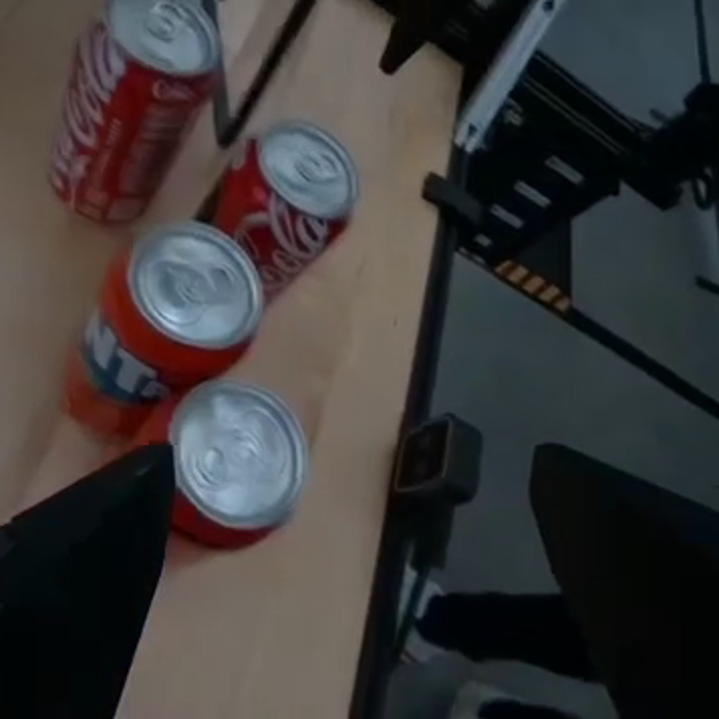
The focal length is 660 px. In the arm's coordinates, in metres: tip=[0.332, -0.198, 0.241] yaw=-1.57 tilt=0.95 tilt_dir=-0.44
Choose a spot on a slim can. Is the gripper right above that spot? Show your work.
Slim can: at (228, 427)
Where the gripper would land: (54, 619)
Offset right in the image ≈ 0.027 m
Offset up in the image ≈ 0.055 m
Image right, in the arm's axes = (cos(yaw), sin(yaw)) = (cos(-1.57), sin(-1.57)) = (0.001, -1.000)
Image up, in the arm's axes = (-sin(yaw), cos(yaw)) = (1.000, 0.001)
Move = offset right * image right + offset up * image up = 0.027 * (0.001, -1.000) + 0.055 * (1.000, 0.001) = (0.055, -0.027) m
Target = tip + move = (0.332, -0.198) + (0.055, -0.027) = (0.387, -0.225) m
Length of the move = sqrt(0.055^2 + (-0.027)^2) = 0.061 m
Lined up (within 0.02 m)? 0.061 >= 0.02, so no
